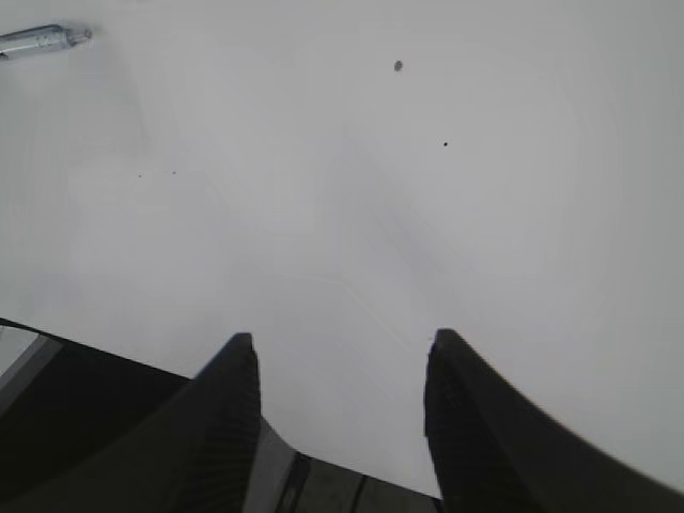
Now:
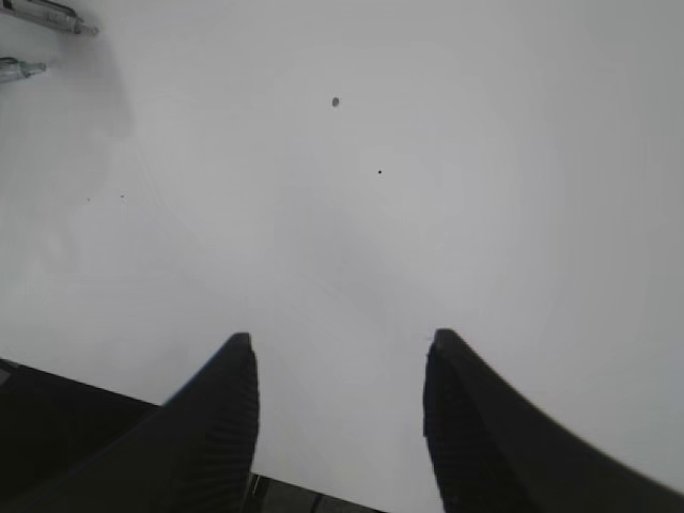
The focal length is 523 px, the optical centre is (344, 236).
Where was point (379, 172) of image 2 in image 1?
[445, 145]
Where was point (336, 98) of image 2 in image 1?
[398, 61]
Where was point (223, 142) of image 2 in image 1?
[275, 109]
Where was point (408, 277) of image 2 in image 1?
[467, 261]
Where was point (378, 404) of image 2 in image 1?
hidden
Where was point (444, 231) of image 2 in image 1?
[509, 213]
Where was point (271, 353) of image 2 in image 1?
[319, 333]
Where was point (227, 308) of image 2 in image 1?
[274, 284]
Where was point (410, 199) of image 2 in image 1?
[474, 177]
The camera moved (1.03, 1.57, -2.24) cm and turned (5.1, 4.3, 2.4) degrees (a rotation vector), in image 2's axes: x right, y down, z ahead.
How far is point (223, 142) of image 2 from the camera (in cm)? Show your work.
Match in image 1: (275, 109)
Lens distortion: small
Corrected for the turn = (275, 109) rotated by (-5.1, -4.3, -2.4) degrees = (232, 160)
Shift in y = 160 - 142 = 18 px
Pixels from centre = 160 - 236 = -76 px
Depth = (focal length × move down - pixels from centre × move ahead) / shift = (523 × 1.57 - (-76) × (-2.24)) / 18 = (821.11 - 170.24) / 18 = 650.87 / 18 = 36.2 cm
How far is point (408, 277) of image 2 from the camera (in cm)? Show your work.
Match in image 1: (467, 261)
Lens distortion: small
Corrected for the turn = (467, 261) rotated by (-5.1, -4.3, -2.4) degrees = (429, 303)
Shift in y = 303 - 277 = 26 px
Pixels from centre = 303 - 236 = 67 px
Depth = (focal length × move down - pixels from centre × move ahead) / shift = (523 × 1.57 - 67 × (-2.24)) / 26 = (821.11 - (-150.08)) / 26 = 971.19 / 26 = 37.4 cm
